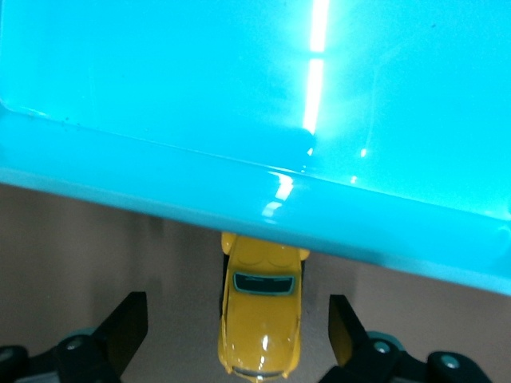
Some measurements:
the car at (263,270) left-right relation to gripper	right
